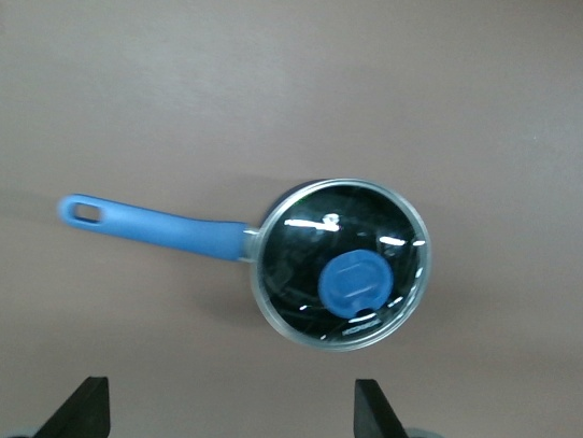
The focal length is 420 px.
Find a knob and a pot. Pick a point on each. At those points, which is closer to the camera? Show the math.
Knob: pixel (354, 285), depth ≈ 35.7 cm
Pot: pixel (284, 311), depth ≈ 40.9 cm
Compare the depths: 35.7 < 40.9
Closer to the camera: knob
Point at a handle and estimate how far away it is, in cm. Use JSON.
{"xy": [155, 227], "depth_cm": 37.6}
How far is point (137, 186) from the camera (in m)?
0.450
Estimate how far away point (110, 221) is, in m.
0.361
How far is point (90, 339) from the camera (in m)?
0.484
